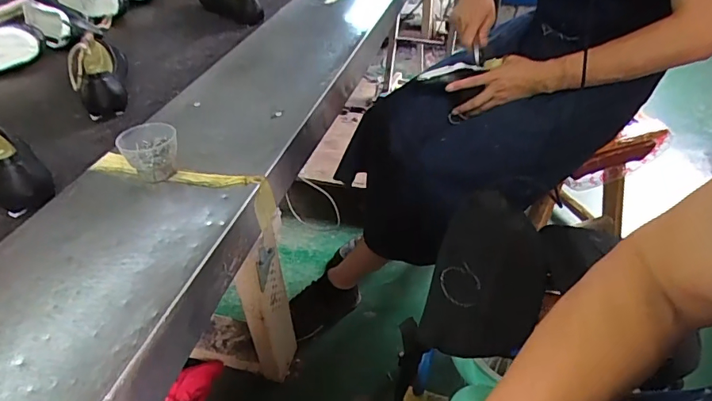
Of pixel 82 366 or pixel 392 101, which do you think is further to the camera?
pixel 392 101

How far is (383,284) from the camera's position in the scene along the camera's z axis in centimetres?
130.0

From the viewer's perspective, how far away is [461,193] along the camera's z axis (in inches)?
37.90

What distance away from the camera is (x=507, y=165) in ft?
3.053

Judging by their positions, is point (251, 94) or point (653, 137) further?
point (653, 137)

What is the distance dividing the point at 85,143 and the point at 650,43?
3.130 ft

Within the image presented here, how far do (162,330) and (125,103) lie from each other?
1.671 ft

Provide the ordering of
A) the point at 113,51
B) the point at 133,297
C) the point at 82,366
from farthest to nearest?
the point at 113,51
the point at 133,297
the point at 82,366

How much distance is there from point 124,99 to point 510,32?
2.782 feet

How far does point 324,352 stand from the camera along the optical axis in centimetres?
115.3

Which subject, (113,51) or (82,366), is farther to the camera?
(113,51)

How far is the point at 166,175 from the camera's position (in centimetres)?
55.7

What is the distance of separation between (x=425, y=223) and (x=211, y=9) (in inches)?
29.91

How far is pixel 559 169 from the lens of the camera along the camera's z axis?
0.976 m

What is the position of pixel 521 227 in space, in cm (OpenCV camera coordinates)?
(25.2, 4.2, 72.4)

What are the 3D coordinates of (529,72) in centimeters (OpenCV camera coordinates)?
(34.5, -25.5, 94.8)

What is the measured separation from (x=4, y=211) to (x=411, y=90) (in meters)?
0.749

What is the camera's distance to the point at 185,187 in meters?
0.551

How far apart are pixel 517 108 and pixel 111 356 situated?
0.810 m

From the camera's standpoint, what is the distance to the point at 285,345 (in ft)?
3.434

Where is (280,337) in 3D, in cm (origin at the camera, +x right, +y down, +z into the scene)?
(-16.0, 28.9, 100.4)

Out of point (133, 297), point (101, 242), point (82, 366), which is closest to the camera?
point (82, 366)

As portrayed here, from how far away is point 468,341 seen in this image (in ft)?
1.985
